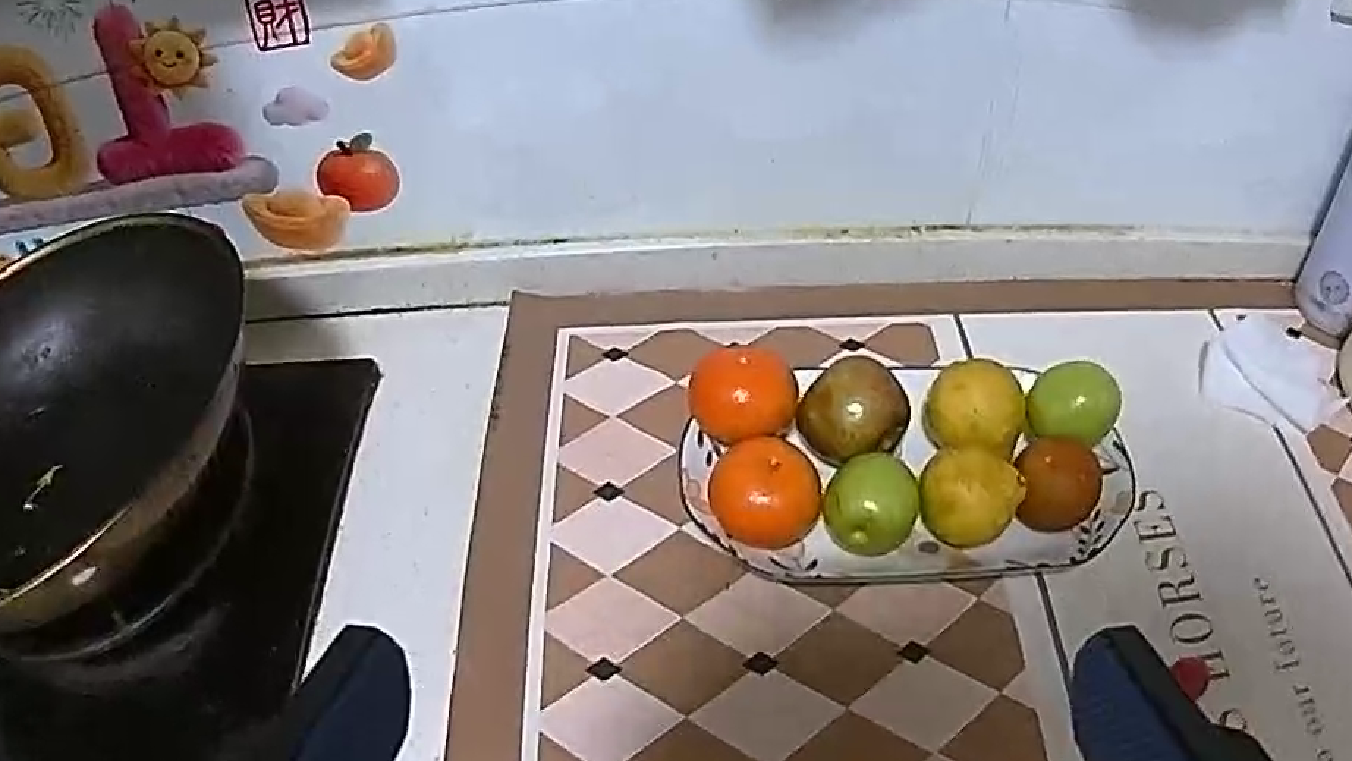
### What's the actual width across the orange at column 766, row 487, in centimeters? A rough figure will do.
6cm.

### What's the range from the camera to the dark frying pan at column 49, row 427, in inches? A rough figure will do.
19in.

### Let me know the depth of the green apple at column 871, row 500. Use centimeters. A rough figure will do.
48cm.

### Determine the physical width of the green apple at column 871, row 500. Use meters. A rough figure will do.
0.05m.

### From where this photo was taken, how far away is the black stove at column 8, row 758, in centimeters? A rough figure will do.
38cm.

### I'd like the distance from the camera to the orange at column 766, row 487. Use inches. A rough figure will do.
19in.

